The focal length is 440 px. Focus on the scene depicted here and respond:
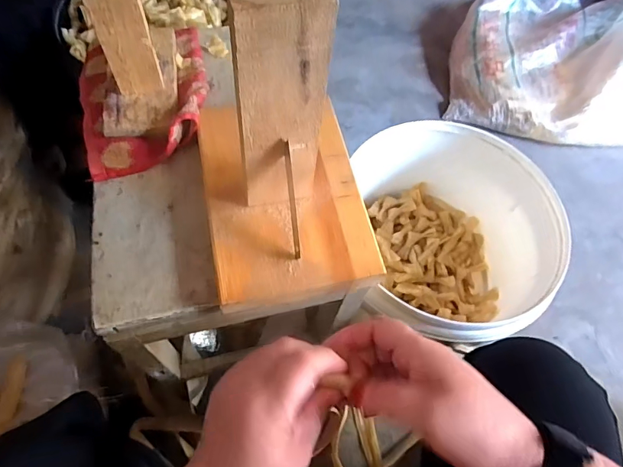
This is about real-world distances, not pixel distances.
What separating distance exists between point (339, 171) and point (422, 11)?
1.041 m

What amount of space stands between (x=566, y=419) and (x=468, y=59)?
947 millimetres

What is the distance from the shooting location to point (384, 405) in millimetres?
275

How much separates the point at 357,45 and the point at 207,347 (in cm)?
96.0

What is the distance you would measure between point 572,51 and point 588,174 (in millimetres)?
336

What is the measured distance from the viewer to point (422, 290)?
66.5 centimetres

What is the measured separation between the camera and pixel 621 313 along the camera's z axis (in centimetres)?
88.6

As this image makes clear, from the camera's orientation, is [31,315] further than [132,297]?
Yes

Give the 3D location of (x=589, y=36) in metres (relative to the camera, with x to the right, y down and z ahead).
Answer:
(0.705, -0.501, 1.163)

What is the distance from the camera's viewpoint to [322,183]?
0.413 m

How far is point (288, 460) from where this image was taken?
27.4cm

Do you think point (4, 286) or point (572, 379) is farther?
point (4, 286)

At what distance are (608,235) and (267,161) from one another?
92.6 cm

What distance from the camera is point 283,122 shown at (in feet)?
1.018

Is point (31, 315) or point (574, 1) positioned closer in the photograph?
point (31, 315)

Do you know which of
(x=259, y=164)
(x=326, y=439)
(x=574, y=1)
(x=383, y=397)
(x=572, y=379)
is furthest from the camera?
(x=574, y=1)

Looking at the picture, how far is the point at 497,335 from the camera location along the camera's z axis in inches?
19.75

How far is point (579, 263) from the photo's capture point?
36.19 inches

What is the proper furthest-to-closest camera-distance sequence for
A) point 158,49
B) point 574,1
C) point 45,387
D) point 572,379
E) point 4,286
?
1. point 574,1
2. point 4,286
3. point 45,387
4. point 158,49
5. point 572,379

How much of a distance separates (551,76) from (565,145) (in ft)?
0.609

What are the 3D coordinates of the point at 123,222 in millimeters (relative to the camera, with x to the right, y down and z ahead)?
(-176, -11, 409)

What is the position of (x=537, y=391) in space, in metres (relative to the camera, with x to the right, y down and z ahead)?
(0.212, 0.148, 0.426)

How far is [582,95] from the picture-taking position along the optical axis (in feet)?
3.474
